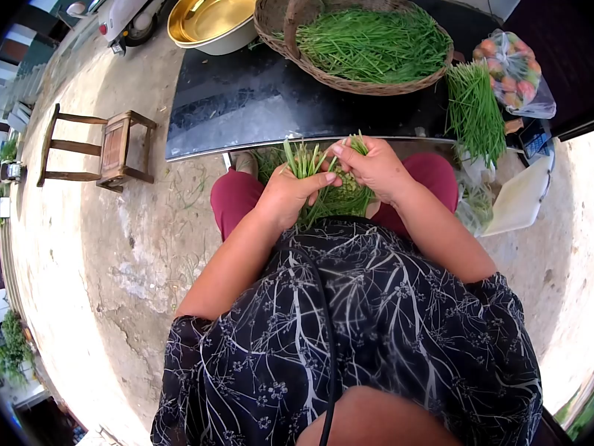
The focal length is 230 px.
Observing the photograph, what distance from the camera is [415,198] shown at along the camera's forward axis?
0.264 metres

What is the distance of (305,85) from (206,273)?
474 mm

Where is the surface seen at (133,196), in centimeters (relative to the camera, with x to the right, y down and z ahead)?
(-98.6, -15.6, 111.8)

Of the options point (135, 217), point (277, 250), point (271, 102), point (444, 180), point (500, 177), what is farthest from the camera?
point (135, 217)

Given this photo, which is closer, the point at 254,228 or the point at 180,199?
the point at 254,228

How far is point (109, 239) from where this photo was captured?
115.4 cm

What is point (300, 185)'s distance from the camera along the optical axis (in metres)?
0.300

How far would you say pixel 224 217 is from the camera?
0.485m

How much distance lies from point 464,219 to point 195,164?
4.075 ft

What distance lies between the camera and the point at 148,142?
1.088 meters

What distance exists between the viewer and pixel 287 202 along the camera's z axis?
0.988 ft

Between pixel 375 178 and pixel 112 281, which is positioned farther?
pixel 112 281

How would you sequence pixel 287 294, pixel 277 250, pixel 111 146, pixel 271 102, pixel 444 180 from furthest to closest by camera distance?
1. pixel 111 146
2. pixel 271 102
3. pixel 444 180
4. pixel 277 250
5. pixel 287 294

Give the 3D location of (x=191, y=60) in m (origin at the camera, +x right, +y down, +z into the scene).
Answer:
(-0.352, -0.528, 0.548)

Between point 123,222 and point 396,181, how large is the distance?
1480mm

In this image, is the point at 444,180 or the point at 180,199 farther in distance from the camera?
the point at 180,199

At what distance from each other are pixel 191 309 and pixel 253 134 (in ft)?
1.346

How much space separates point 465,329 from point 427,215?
0.153 meters

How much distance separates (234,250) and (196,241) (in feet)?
2.861

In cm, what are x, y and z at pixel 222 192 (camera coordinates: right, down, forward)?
(-16.7, -6.9, 49.3)

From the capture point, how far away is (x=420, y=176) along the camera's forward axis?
0.427 metres

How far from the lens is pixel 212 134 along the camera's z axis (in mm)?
535

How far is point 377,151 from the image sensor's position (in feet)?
0.908
